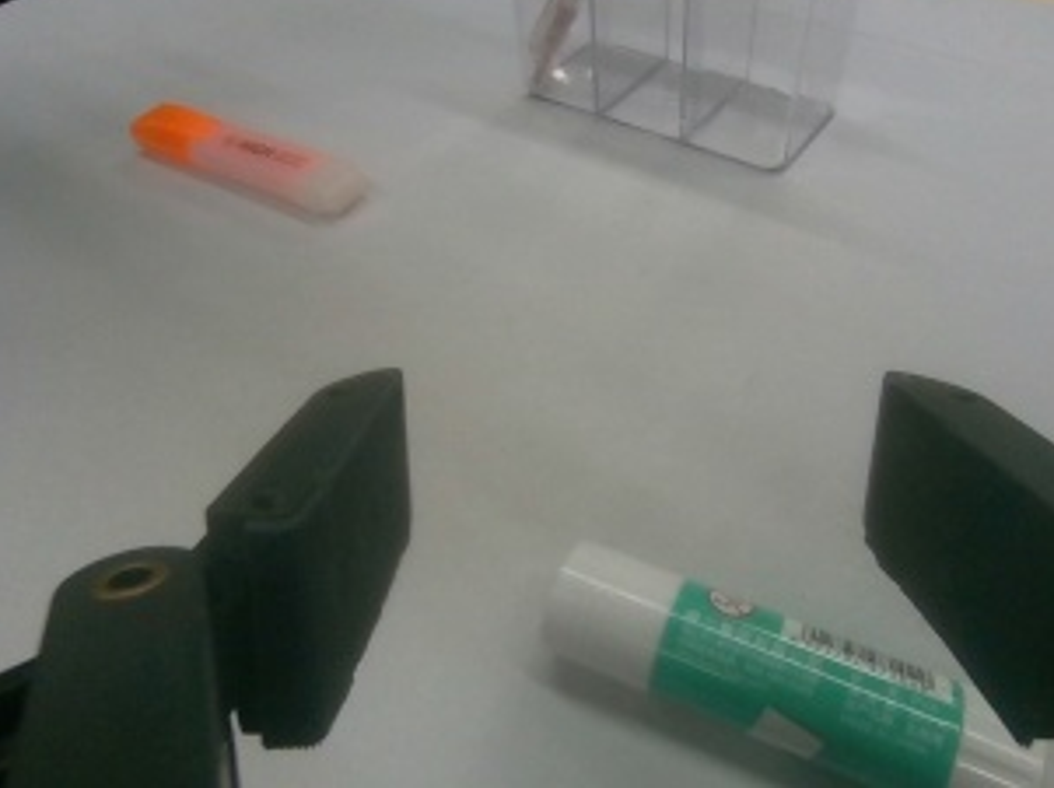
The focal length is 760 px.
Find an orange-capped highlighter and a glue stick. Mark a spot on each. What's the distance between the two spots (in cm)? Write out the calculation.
Orange-capped highlighter: at (306, 176), depth ≈ 29.3 cm
Glue stick: at (894, 726), depth ≈ 13.9 cm
Difference in the image plane ≈ 21.3 cm
Depth difference = 29.3 − 13.9 = 15.4 cm
Straight-line distance = √(difference in the image plane² + depth difference²) = √(21.3² + 15.4²) = 26.3 cm
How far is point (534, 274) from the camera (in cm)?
26.6
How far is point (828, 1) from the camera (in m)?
0.256
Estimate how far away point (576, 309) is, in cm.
25.3
